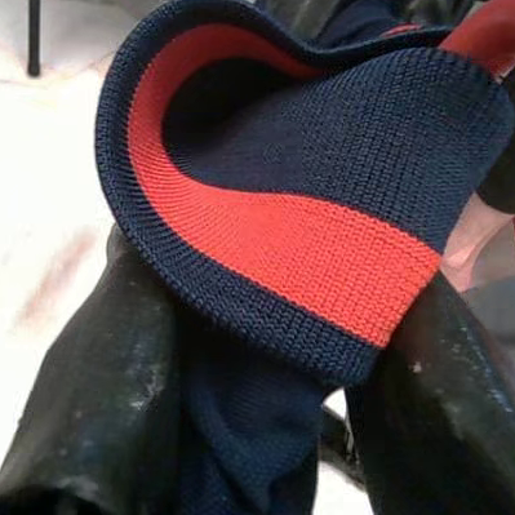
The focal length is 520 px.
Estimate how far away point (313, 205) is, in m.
0.065
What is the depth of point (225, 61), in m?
0.084
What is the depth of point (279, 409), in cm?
6.4
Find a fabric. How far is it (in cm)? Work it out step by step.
Position in the image: (289, 180)
Edge pixels: (114, 61), (444, 243)
Size in pixels = sqrt((444 - 114)^2 + (243 - 61)^2) = 377 px
Real size ≈ 4.9 cm
Depth = focal length * real size / size in pixels = 520 * 4.9 / 377 = 6.8 cm
